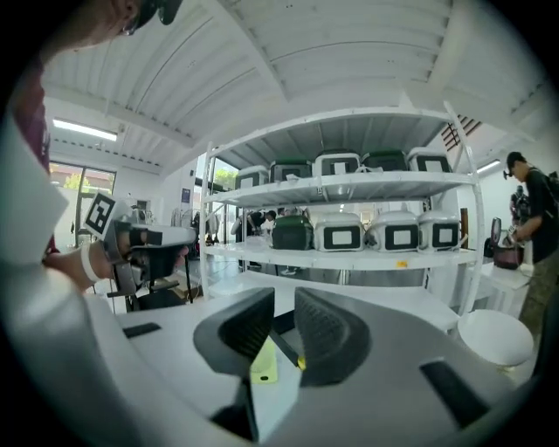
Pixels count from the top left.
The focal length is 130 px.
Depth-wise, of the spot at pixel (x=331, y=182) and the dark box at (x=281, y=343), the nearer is the dark box at (x=281, y=343).
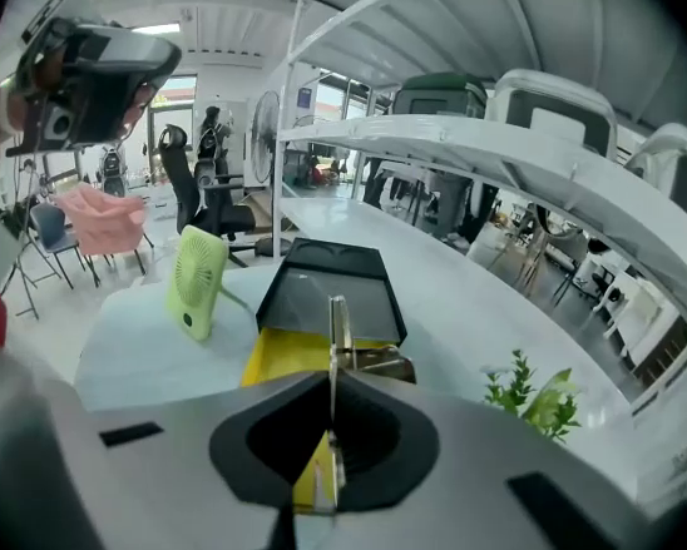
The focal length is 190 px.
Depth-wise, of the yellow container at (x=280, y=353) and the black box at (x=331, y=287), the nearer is the yellow container.
